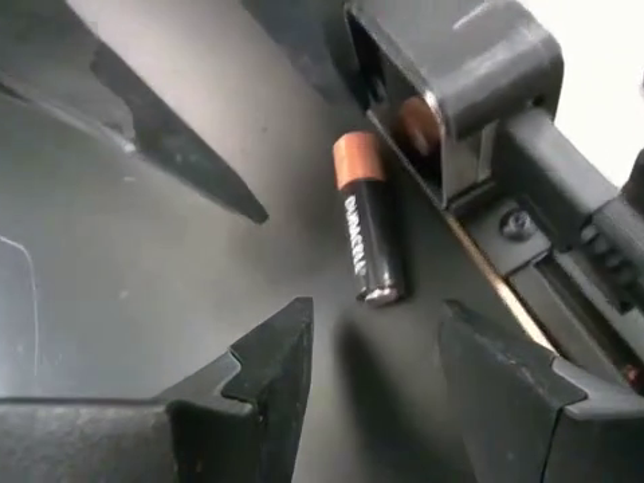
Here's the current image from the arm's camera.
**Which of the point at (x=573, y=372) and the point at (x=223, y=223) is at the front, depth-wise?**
The point at (x=573, y=372)

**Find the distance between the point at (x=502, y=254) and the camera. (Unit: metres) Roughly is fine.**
0.11 m

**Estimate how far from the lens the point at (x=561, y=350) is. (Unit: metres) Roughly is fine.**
0.10 m

